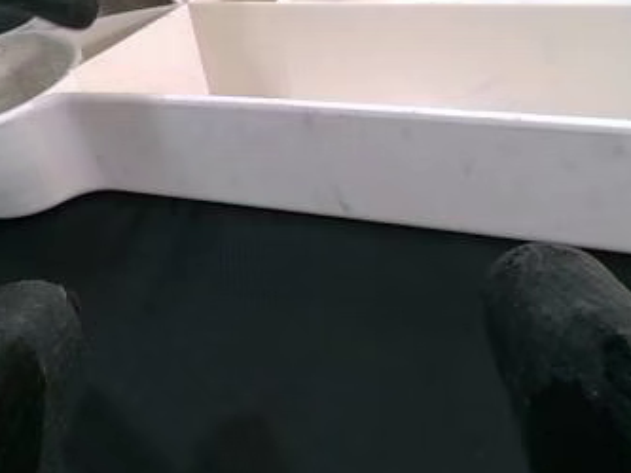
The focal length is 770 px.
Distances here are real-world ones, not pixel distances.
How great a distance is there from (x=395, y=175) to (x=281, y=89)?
0.251ft

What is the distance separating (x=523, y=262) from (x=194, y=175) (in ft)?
0.431

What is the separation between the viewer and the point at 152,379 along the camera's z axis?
7.23 inches

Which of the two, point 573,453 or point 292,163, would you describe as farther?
point 292,163

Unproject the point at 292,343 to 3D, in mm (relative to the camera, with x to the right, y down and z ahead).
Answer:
(-6, 25, 185)

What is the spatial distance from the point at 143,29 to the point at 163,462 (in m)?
0.135

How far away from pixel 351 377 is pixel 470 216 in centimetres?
4.8

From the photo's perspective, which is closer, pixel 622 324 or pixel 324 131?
pixel 622 324

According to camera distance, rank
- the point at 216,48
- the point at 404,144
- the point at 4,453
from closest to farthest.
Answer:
the point at 4,453, the point at 404,144, the point at 216,48

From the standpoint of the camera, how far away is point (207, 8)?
0.781 feet

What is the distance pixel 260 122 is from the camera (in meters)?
0.187

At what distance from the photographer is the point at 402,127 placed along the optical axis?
0.561ft

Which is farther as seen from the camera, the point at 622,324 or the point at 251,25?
the point at 251,25

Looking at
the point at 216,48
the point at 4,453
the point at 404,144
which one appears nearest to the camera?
the point at 4,453

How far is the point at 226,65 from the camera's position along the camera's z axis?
250 millimetres

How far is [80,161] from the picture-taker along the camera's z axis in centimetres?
22.6

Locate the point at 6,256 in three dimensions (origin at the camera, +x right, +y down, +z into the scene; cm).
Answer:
(-9.5, 0.6, 22.7)

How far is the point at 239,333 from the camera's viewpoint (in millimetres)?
189

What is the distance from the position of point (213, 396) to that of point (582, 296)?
0.109 meters

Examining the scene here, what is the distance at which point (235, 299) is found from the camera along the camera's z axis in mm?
197

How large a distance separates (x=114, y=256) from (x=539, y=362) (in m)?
0.153

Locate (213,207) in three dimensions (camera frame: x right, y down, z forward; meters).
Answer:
(-0.030, -0.009, 0.223)

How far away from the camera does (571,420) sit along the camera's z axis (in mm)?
82
